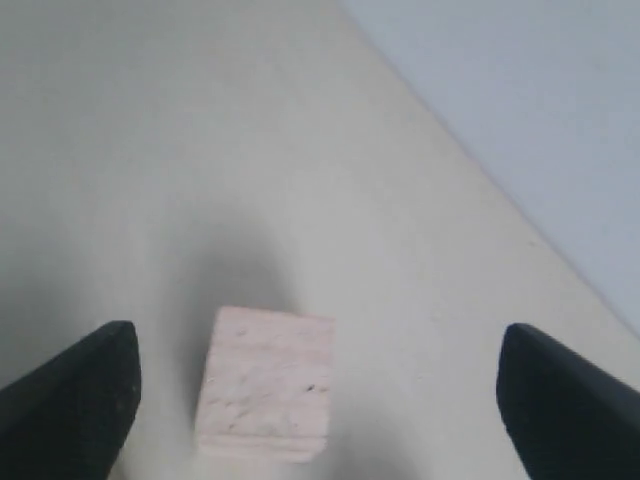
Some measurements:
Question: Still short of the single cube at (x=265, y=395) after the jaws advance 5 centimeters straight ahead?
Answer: yes

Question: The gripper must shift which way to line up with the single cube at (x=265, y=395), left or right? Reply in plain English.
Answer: The side of the gripper that the single cube at (x=265, y=395) is on is the left.

